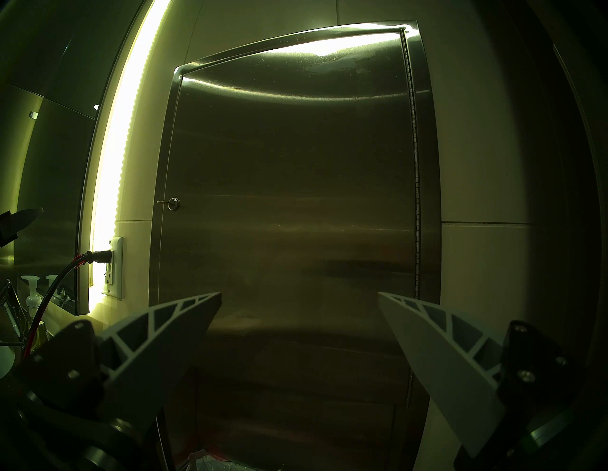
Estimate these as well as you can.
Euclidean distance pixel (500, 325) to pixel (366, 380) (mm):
176
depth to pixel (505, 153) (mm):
242
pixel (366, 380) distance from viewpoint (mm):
265
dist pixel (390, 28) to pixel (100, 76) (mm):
569
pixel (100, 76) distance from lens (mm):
383
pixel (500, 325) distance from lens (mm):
233
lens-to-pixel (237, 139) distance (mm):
340
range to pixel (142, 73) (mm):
436
